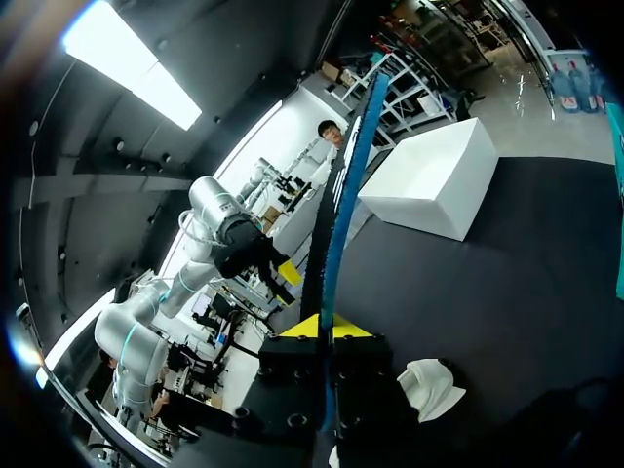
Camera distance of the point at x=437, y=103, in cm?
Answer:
around 237.4 centimetres
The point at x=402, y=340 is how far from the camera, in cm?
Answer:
around 36.8 centimetres
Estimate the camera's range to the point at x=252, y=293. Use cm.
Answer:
around 201.6 centimetres
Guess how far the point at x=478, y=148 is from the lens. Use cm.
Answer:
around 35.3 centimetres
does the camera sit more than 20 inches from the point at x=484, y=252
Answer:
no
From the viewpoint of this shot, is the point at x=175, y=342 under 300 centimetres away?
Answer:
no
